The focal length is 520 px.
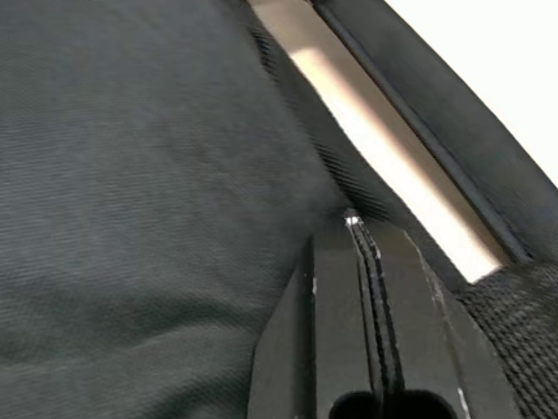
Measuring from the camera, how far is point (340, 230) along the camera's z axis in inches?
3.32

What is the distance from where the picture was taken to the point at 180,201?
0.097 metres

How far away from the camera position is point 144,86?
0.356 feet

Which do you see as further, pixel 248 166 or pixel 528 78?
pixel 528 78

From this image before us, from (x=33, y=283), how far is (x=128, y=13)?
0.066m

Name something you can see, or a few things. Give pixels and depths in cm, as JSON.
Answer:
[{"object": "strap handle", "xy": [458, 158], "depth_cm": 11.0}]

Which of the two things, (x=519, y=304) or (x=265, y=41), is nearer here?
(x=519, y=304)

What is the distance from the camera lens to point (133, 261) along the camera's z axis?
3.53 inches

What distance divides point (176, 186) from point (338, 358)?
50mm

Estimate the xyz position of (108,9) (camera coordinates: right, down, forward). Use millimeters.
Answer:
(-39, -46, 118)

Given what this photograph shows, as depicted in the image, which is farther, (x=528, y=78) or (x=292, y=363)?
(x=528, y=78)

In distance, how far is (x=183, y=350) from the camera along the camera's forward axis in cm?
8.2

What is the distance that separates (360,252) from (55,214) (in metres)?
0.054

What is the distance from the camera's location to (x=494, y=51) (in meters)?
0.151

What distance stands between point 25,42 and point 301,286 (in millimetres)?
84

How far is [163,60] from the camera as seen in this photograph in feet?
0.368

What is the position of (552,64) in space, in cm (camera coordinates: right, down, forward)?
(8.3, -4.4, 15.0)

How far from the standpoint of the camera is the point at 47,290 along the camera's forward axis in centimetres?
8.6
